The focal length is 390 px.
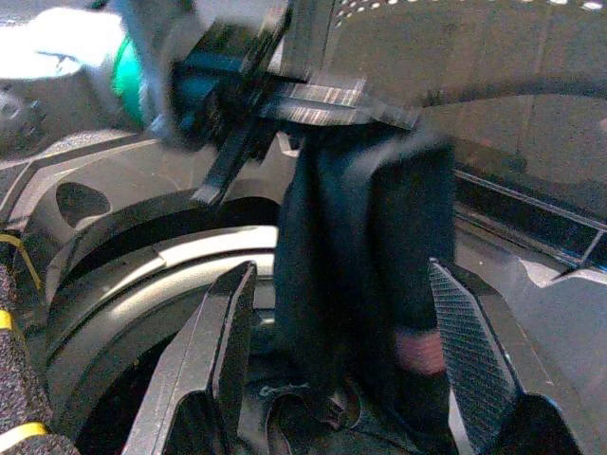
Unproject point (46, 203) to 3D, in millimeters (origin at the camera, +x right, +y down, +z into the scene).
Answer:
(-208, -16, 306)

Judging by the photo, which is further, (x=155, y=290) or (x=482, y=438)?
(x=155, y=290)

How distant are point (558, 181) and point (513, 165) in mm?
32

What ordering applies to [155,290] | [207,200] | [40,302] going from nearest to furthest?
[207,200], [40,302], [155,290]

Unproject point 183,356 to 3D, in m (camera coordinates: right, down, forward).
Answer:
(-0.023, 0.026, 0.073)

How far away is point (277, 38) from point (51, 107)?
107 millimetres

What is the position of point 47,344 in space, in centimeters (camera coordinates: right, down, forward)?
(-21.6, 10.3, 31.9)

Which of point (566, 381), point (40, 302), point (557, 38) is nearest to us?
point (566, 381)

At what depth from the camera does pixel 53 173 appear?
12.98 inches

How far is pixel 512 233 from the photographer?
0.920 feet

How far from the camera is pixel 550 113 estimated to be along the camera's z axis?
256 mm

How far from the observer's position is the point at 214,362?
7.2 centimetres

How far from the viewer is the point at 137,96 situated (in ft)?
0.549

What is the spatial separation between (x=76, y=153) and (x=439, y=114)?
1.072 ft

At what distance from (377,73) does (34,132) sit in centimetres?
28.0

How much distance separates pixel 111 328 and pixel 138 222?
0.348ft

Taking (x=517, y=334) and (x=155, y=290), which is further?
(x=155, y=290)

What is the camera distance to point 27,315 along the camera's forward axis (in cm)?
28.3

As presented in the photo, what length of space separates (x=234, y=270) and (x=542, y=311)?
0.230 metres

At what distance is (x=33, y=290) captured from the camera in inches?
11.41

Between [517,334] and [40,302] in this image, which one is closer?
[517,334]

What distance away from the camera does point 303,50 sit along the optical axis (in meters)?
0.412

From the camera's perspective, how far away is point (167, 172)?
39.3 cm
